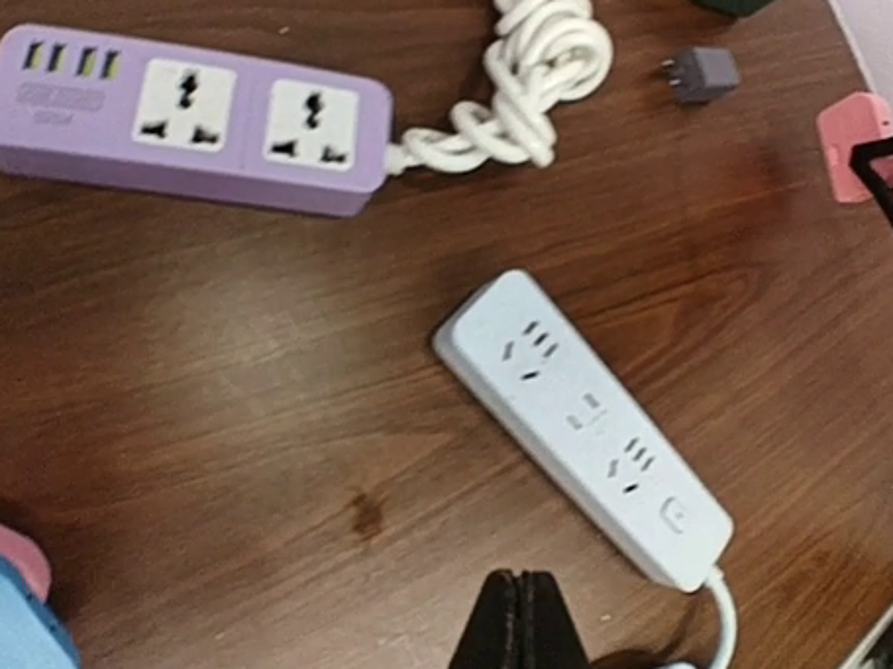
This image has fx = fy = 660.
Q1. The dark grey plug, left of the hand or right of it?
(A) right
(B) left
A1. (A) right

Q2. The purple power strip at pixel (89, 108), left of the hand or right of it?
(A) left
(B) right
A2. (A) left

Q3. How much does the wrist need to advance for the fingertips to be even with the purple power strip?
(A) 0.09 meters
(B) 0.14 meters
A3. (B) 0.14 meters

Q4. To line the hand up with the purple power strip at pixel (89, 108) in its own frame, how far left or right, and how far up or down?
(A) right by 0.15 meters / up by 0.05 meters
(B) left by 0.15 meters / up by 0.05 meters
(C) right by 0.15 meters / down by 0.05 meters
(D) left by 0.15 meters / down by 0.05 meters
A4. (B) left by 0.15 meters / up by 0.05 meters

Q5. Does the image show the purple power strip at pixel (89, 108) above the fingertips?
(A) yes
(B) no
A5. (A) yes

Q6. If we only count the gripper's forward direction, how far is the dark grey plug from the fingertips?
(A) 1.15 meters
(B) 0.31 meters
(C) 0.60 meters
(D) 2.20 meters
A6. (B) 0.31 meters

